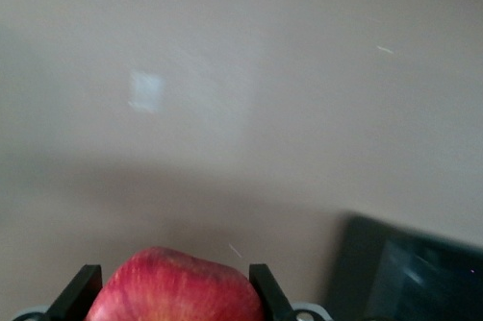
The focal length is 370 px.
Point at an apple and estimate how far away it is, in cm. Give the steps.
Position in the image: (168, 312)
Edge pixels: (91, 306), (261, 306)
Size in the image = 261 - 91 = 170 px
Real size: about 5.7 cm
Distance = focal length * real size / size in the image = 370 * 5.7 / 170 = 12.4 cm
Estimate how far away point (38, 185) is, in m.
0.313
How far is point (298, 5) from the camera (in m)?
0.318
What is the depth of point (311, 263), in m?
0.331
